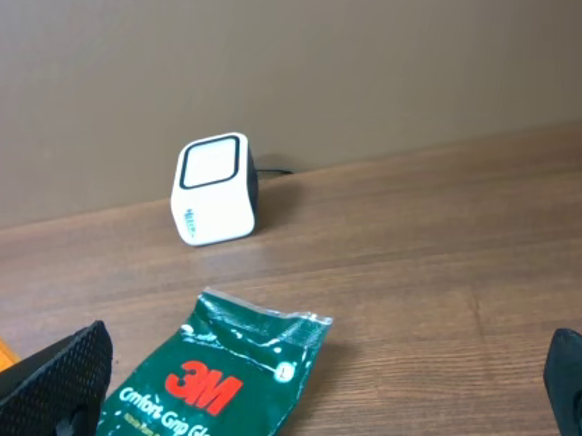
**Question:** To center the gripper on the teal packet at [216, 386], go left or right? Answer in a sentence.
**Answer:** I'm going with left.

**Question:** How much distance separates the camera from the teal packet at [216, 386] in millimetres? Answer in a sentence.
**Answer:** That's 308 millimeters.

